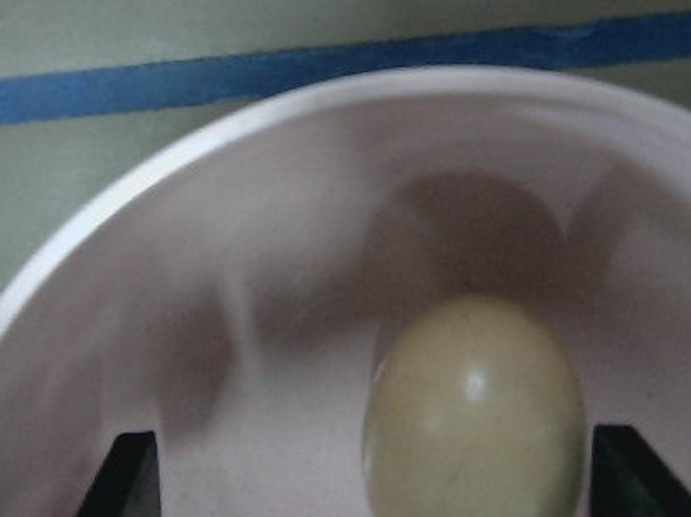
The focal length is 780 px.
the egg seen at column 476, row 418 left-right offset: right by 1.8 cm
